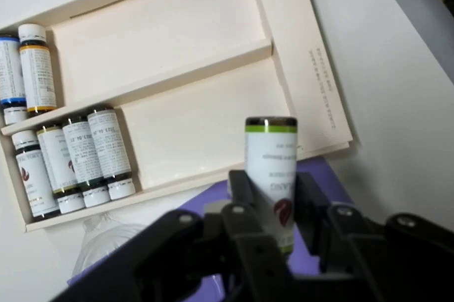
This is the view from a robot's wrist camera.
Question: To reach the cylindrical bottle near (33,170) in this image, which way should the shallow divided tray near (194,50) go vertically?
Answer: down

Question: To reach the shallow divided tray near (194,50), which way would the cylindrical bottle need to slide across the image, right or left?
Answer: right

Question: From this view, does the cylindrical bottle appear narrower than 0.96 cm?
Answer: no

